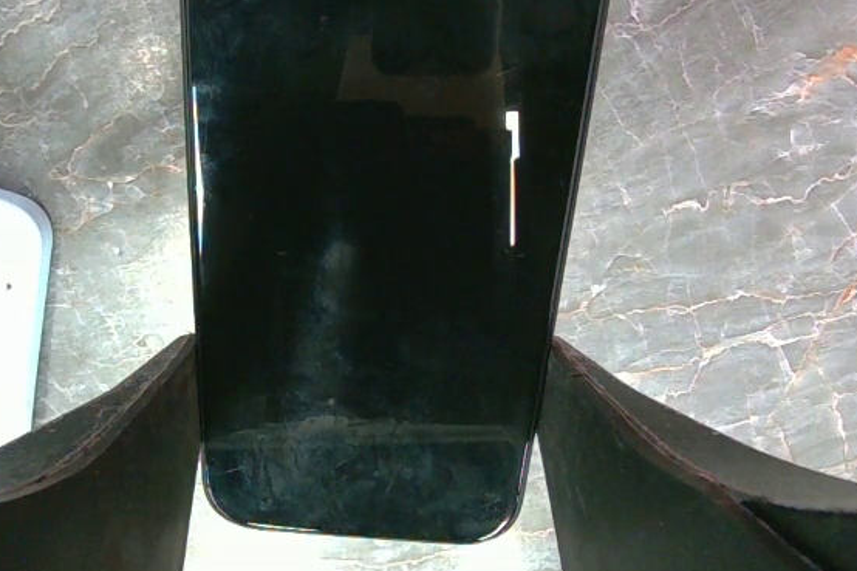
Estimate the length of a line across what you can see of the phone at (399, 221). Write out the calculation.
Real size: about 7.1 cm
Endpoints: (192, 220), (568, 222)
Apparent size = sqrt((568 - 192)^2 + (222 - 220)^2) = 376 px
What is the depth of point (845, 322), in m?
0.26
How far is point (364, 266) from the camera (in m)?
0.13
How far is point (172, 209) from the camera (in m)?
0.24
